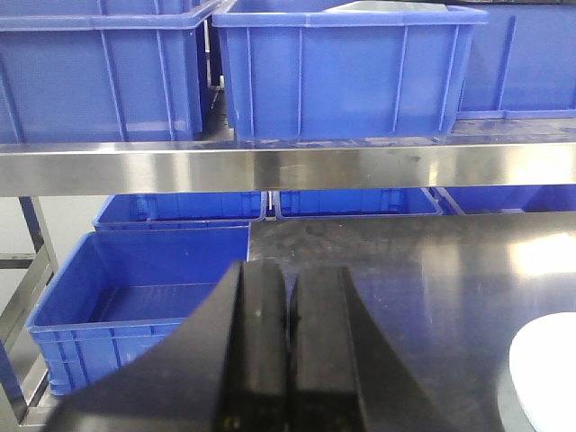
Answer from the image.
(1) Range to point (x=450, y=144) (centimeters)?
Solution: The depth is 57.6 cm.
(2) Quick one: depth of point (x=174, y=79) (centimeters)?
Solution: I'd estimate 57.8 cm.
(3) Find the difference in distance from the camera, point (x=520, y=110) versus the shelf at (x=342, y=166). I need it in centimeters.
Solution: Just about 15.1 cm.
